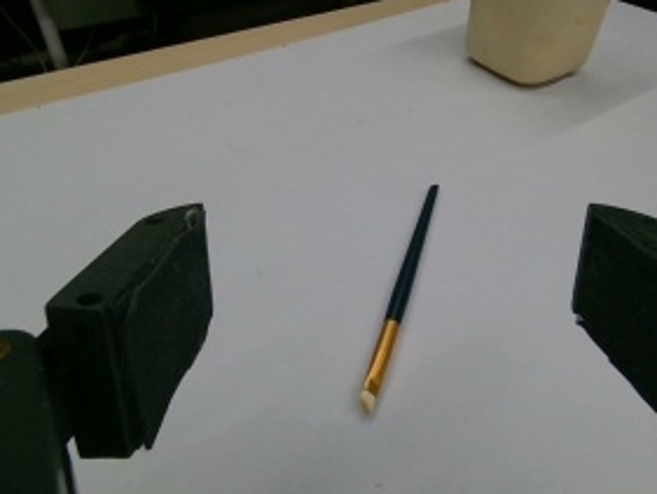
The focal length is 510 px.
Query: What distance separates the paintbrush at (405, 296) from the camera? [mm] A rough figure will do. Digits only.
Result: 232
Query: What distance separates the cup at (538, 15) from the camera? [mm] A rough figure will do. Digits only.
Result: 350
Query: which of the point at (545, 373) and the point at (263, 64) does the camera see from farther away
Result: point at (263, 64)
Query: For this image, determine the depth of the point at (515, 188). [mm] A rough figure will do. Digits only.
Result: 300
